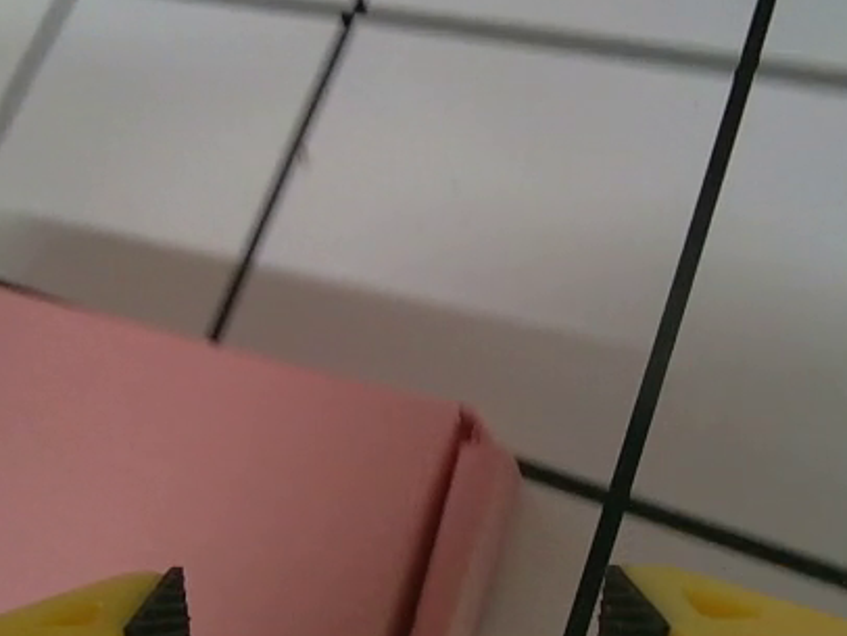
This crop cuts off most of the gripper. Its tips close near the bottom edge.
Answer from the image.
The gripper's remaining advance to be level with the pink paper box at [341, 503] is 0.034 m.
